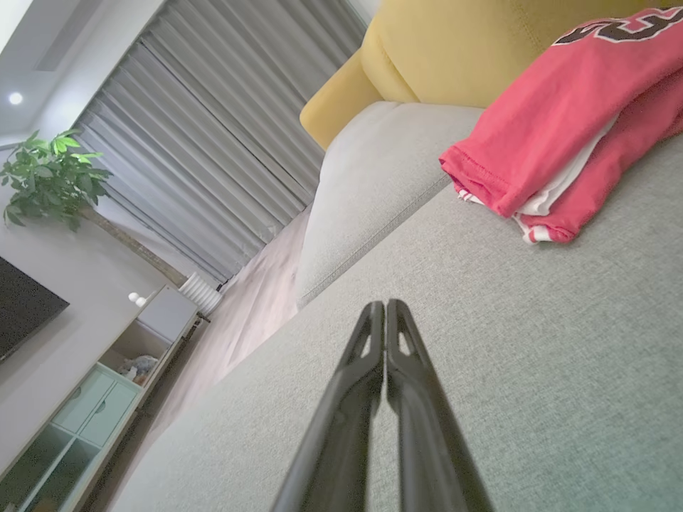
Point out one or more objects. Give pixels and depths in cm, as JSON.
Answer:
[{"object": "garment", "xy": [588, 121], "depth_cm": 21.0}, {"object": "TV cabinet", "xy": [104, 397], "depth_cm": 208.4}, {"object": "plant", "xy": [50, 178], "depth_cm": 291.4}]

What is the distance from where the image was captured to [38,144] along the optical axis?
299.5 cm

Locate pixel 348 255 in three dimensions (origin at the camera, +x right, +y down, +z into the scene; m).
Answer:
(0.015, 0.000, 0.649)

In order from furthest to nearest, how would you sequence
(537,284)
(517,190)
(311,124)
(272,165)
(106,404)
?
(272,165) > (311,124) > (106,404) > (517,190) > (537,284)

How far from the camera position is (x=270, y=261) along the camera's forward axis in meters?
3.13

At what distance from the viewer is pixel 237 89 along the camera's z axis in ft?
11.46

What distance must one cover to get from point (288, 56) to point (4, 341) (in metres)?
3.00

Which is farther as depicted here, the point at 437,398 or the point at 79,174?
the point at 79,174

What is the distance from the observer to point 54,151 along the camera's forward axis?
3.05 meters

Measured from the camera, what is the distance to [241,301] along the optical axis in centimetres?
284.3

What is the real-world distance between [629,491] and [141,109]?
422.5 centimetres

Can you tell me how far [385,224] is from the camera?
623 mm

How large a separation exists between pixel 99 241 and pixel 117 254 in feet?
0.59

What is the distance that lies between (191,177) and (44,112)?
134.9 centimetres

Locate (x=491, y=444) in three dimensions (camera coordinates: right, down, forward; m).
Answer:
(0.073, 0.092, 0.157)

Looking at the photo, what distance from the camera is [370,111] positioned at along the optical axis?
214.7 centimetres

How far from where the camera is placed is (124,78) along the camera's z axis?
3.47m

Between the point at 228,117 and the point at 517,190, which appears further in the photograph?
the point at 228,117
